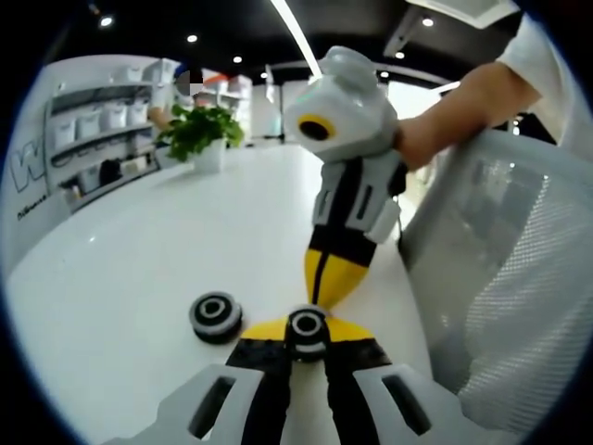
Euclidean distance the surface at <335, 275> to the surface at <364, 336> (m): 0.053
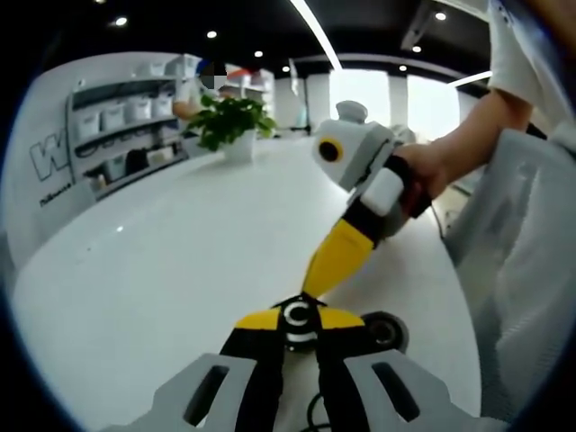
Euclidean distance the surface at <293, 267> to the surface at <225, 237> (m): 0.111
